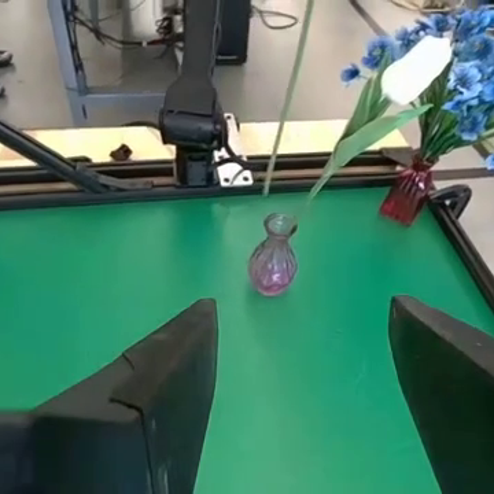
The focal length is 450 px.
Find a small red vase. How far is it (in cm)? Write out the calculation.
Pixel: (406, 199)
Endpoints: (394, 220), (427, 161)
Size in the image = √((427 − 394)² + (220 − 161)²) = 68 px
Actual size ≈ 10.2 cm
Depth = focal length × actual size ÷ size in the image = 450 × 10.2 ÷ 68 = 67.5 cm
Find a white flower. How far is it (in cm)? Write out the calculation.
Pixel: (412, 73)
Endpoints: (387, 97), (446, 38)
Size in the image = √((446 − 387)² + (97 − 38)²) = 83 px
Actual size ≈ 7.0 cm
Depth = focal length × actual size ÷ size in the image = 450 × 7.0 ÷ 83 = 38.0 cm
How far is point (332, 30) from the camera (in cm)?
306.1
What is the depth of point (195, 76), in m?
0.581
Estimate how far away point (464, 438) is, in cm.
7.4
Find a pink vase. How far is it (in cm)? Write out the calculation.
Pixel: (272, 260)
Endpoints: (251, 254), (294, 254)
Size in the image = 294 − 251 = 43 px
Actual size ≈ 5.1 cm
Depth = focal length × actual size ÷ size in the image = 450 × 5.1 ÷ 43 = 53.4 cm
